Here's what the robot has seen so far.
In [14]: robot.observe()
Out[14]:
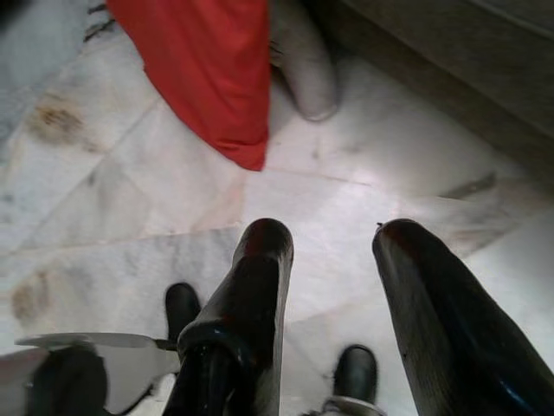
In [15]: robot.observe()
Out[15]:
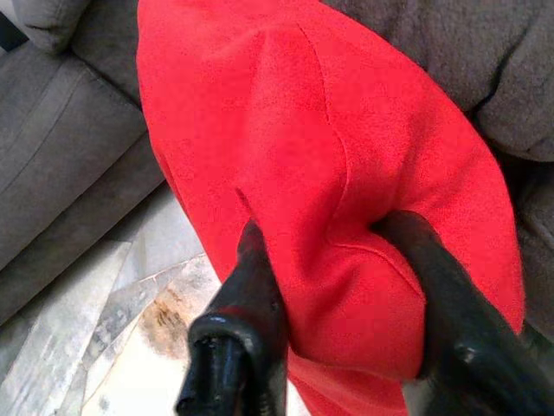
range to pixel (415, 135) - 9 cm.
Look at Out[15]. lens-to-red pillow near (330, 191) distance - 7 cm.
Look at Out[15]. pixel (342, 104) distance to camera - 8 cm.
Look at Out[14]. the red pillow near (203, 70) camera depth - 52 cm.
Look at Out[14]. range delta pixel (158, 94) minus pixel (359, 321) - 19 cm.
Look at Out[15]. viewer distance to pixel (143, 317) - 83 cm.
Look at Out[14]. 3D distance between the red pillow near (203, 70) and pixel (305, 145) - 26 cm.
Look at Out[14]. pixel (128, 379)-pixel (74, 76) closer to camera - Pixel (128, 379).
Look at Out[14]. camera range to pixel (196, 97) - 58 cm.
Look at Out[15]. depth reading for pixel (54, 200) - 78 cm.
